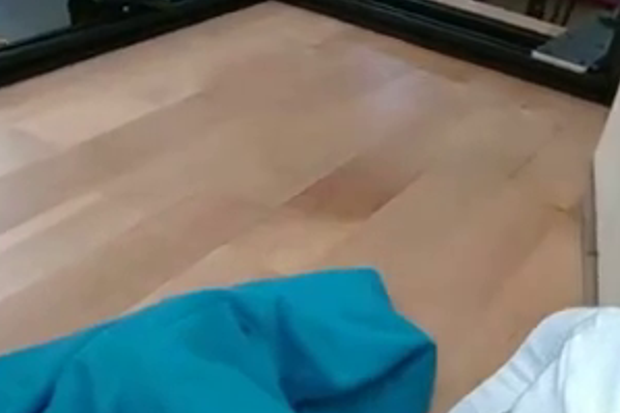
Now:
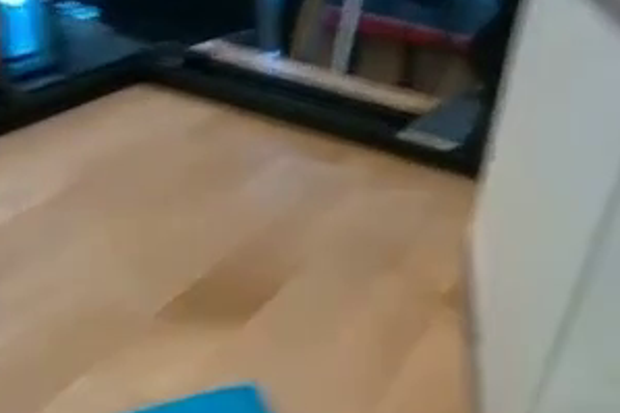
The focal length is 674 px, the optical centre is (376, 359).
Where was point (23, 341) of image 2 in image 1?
[163, 216]
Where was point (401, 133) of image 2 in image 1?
[533, 53]
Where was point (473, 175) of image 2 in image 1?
[607, 102]
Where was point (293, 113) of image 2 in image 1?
[423, 31]
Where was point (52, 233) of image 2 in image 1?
[190, 127]
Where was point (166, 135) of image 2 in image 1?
[298, 47]
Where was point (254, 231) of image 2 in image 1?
[379, 138]
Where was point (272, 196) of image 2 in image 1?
[398, 107]
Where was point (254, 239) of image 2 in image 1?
[378, 145]
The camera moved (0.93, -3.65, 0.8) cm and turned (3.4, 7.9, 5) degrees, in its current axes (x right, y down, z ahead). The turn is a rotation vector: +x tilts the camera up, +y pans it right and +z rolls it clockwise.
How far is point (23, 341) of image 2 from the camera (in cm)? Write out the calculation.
In image 1: (163, 216)
Lens distortion: small
Without the rotation = (163, 216) rotated by (-3.4, -7.9, -5) degrees = (48, 275)
Parallax in y = 275 - 341 = -66 px
Pixels from centre = 275 - 359 = -84 px
Depth = (focal length * move down - pixels from centre * move ahead) / parallax = (674 * (-3.65) - (-84) * 0.8) / (-66) = (-2460.1 - (-67.2)) / (-66) = -2392.9 / (-66) = 36.3 cm
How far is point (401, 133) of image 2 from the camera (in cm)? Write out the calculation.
In image 1: (533, 53)
Lens distortion: small
Without the rotation = (533, 53) rotated by (-3.4, -7.9, -5) degrees = (411, 97)
Parallax in y = 97 - 133 = -36 px
Pixels from centre = 97 - 359 = -262 px
Depth = (focal length * move down - pixels from centre * move ahead) / parallax = (674 * (-3.65) - (-262) * 0.8) / (-36) = (-2460.1 - (-209.6)) / (-36) = -2250.5 / (-36) = 62.5 cm
